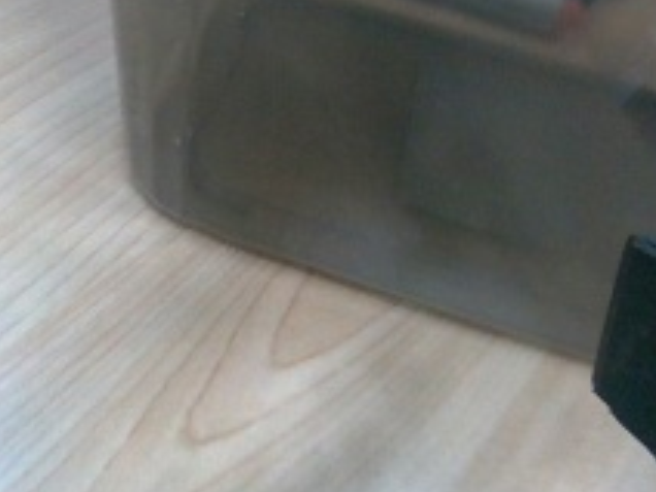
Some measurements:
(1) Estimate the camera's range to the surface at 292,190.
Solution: The distance between the camera and the surface at 292,190 comes out to 20.0 cm.
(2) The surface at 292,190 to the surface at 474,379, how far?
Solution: Measured in 3D, the distance from the surface at 292,190 to the surface at 474,379 is 7.2 cm.
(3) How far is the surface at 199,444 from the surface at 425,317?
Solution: Going straight from the surface at 199,444 to the surface at 425,317 covers 7.0 cm.
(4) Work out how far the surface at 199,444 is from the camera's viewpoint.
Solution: The estimated depth of the surface at 199,444 from the camera is 14.3 cm.
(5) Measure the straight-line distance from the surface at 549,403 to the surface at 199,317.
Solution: As the crow flies, the surface at 549,403 to the surface at 199,317 is 9.0 cm.
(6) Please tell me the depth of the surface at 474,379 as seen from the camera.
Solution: The distance between the lens and the surface at 474,379 is 17.8 cm.
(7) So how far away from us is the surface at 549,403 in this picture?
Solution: From the look of it, the surface at 549,403 is 18.1 cm from the camera.
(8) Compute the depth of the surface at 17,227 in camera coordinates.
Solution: The surface at 17,227 has a depth from the camera of 16.1 cm.
